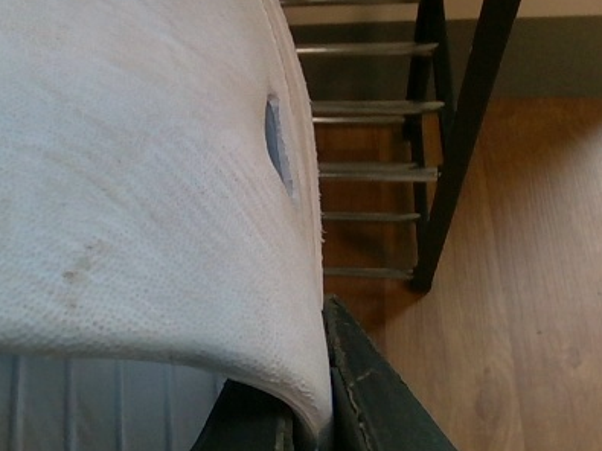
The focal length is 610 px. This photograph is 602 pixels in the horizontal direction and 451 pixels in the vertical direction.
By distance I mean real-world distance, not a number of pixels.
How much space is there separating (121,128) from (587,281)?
0.62 metres

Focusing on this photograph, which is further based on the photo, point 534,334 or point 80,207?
point 534,334

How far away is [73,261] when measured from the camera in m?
0.06

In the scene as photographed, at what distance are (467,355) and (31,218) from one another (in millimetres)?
559

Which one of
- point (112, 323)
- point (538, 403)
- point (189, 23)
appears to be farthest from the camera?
point (538, 403)

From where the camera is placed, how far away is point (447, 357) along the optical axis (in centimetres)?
57.5

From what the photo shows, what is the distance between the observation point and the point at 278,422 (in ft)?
0.23

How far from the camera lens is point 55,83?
0.07 meters

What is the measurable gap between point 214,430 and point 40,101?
0.04 meters

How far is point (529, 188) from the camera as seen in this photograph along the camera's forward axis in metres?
0.66

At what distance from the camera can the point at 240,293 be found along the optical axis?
67 mm

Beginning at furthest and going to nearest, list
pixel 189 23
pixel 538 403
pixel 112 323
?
pixel 538 403 → pixel 189 23 → pixel 112 323

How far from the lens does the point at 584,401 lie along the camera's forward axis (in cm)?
55.5

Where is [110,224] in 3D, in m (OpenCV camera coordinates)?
(-0.019, 0.000, 0.061)

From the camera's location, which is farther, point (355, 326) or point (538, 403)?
point (538, 403)

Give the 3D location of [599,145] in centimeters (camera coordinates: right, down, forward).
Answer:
(32.6, -8.9, 68.1)

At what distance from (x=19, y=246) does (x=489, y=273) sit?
0.59 metres

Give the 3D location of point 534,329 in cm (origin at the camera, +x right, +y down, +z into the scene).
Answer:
(21.4, 9.5, 58.4)

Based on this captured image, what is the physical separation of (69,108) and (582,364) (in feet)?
1.94

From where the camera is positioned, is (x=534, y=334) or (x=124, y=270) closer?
(x=124, y=270)

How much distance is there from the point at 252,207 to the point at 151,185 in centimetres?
1.3

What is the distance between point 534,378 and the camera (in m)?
0.56

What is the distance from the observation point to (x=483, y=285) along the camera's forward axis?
1.989 feet
